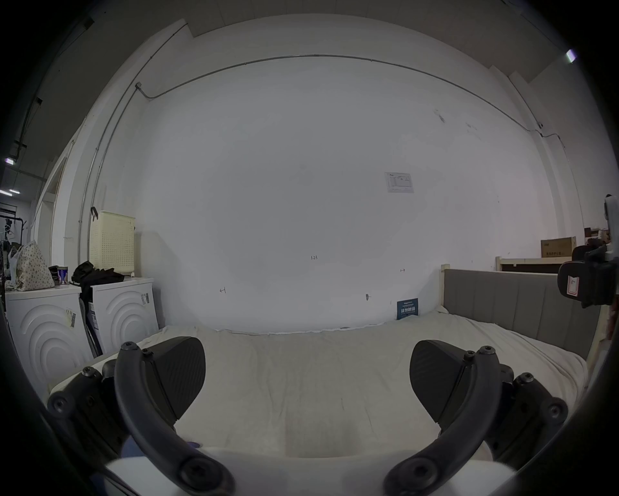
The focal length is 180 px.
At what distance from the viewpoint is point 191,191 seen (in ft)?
3.178

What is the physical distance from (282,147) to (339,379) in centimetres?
123.1

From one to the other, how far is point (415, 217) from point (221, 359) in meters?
1.310

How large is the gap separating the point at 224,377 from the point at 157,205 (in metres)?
1.060

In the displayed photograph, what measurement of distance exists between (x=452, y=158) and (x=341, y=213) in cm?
99.4

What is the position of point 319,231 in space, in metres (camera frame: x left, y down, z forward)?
(-0.051, -0.099, 1.013)

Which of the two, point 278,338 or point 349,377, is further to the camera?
point 278,338

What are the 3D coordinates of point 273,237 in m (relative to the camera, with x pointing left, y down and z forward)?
(0.206, -0.062, 1.017)

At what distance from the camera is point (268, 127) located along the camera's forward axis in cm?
102.4

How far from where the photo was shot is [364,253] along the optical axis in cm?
100.5

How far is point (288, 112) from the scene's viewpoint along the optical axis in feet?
3.365

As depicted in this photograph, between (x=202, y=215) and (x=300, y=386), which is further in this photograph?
(x=202, y=215)

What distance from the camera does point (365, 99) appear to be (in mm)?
1011

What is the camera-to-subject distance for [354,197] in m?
1.012

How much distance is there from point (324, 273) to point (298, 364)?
50.1cm

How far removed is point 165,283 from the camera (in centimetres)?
90.2

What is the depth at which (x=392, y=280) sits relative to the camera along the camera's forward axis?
995 millimetres

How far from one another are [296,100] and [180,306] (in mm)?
1584

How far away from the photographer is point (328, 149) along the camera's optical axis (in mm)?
1019

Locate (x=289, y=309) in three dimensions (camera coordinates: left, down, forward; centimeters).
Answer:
(12.0, 34.6, 101.4)

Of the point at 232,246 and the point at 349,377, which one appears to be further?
the point at 232,246
